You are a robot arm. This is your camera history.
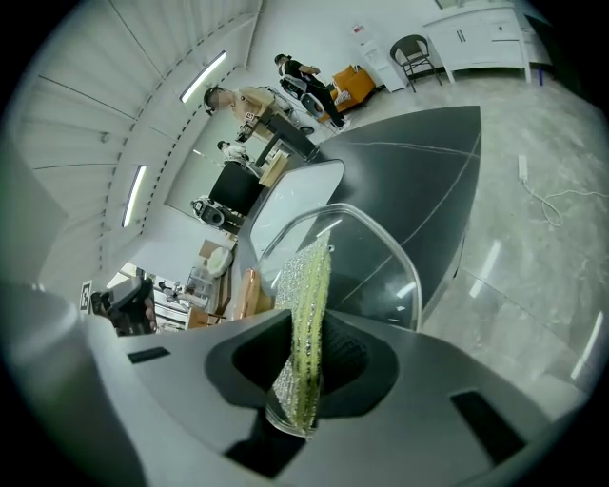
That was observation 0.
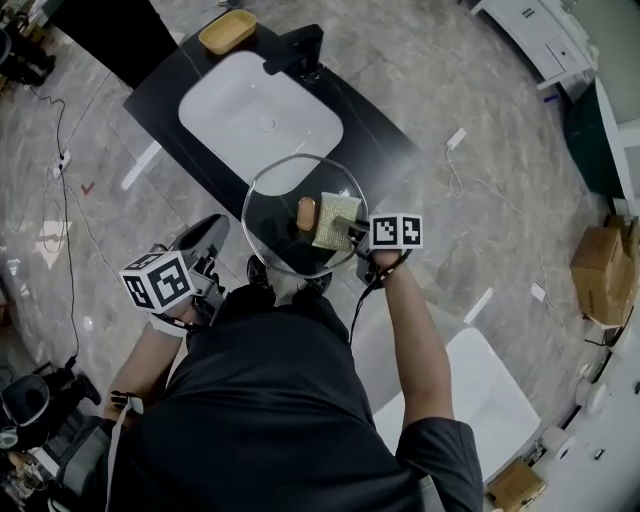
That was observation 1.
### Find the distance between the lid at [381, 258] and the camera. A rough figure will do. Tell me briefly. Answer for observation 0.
The lid at [381, 258] is at a depth of 13 cm.

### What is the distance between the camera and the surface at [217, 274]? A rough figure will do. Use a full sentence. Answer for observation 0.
The surface at [217, 274] lies at roughly 391 cm from the camera.

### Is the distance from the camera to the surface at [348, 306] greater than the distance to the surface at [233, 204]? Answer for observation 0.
no

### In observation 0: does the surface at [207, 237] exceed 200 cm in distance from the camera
yes

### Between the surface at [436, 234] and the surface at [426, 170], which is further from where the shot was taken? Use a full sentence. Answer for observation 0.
When the surface at [426, 170] and the surface at [436, 234] are compared by camera distance, the farther is the surface at [426, 170].

